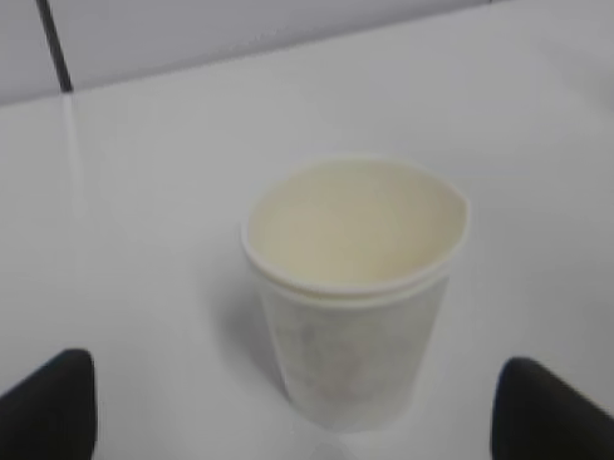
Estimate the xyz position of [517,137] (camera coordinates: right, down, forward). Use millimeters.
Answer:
(130, -58, 388)

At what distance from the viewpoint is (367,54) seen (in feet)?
1.619

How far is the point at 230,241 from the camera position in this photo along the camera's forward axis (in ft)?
1.024

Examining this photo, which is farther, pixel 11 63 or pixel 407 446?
pixel 11 63

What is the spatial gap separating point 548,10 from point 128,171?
0.407 meters

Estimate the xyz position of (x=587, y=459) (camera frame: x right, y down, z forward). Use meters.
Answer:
(0.036, 0.030, 0.083)

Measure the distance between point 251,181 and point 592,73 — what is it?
0.272 m

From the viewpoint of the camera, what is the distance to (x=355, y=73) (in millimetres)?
467

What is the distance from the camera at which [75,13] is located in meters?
0.432

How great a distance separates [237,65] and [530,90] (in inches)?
8.55

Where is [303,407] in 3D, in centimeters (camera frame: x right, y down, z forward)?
(-0.1, 6.5, 22.6)

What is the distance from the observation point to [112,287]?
28.6cm

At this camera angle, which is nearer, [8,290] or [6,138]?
[8,290]

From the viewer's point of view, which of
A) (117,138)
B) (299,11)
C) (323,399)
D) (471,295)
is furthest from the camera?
(299,11)

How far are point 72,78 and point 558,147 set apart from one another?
34.0 centimetres

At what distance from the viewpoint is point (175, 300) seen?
0.279 metres

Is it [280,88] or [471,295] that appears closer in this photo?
[471,295]

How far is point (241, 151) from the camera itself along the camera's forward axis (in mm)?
381

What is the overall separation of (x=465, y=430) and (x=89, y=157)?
0.895ft

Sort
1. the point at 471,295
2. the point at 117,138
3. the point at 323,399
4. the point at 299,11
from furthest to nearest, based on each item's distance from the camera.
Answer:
the point at 299,11, the point at 117,138, the point at 471,295, the point at 323,399

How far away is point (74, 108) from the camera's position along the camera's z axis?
432 millimetres

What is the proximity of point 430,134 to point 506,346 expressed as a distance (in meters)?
0.175

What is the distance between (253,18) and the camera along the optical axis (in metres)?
0.493
